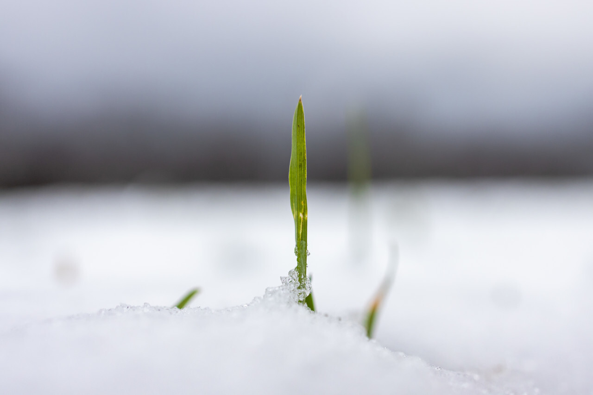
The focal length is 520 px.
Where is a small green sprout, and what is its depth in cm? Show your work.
Location: (299, 192)
Edges: (299, 98), (307, 304)
Apparent span = sqrt((307 - 299)**2 + (304 - 98)**2) = 206 px
Physical span ~ 5.0 cm
Distance = focal length * physical span / apparent span = 520 * 5.0 / 206 = 12.6 cm
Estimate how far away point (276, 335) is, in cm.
10.2
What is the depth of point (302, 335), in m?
0.102
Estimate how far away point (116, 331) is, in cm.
10.2
